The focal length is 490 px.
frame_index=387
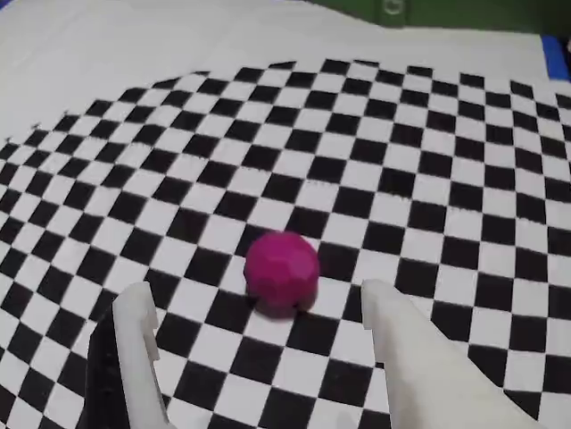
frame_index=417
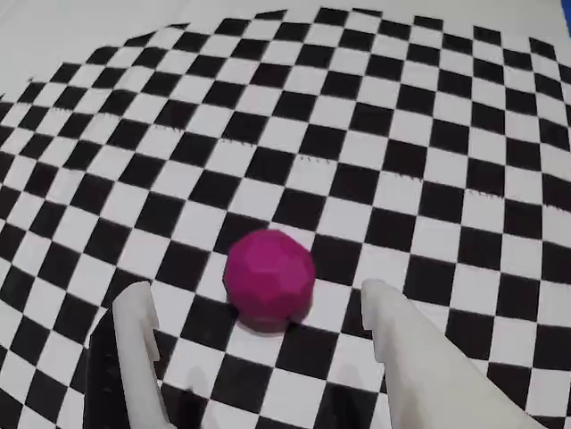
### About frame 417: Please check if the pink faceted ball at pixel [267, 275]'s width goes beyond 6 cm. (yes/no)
no

